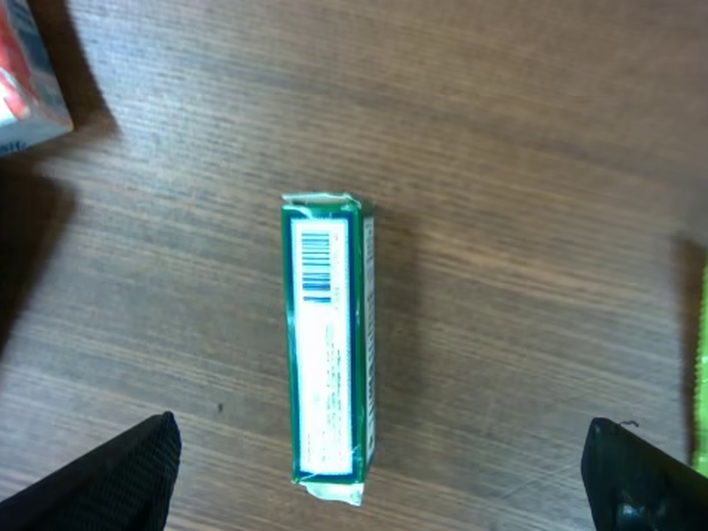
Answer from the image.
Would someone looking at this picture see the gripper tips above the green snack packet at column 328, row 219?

No.

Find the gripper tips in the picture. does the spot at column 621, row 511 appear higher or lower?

Lower.

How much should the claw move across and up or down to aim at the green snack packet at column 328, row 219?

16 millimetres to the left, then 24 millimetres up.

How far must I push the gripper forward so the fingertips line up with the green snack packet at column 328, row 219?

~64 millimetres.

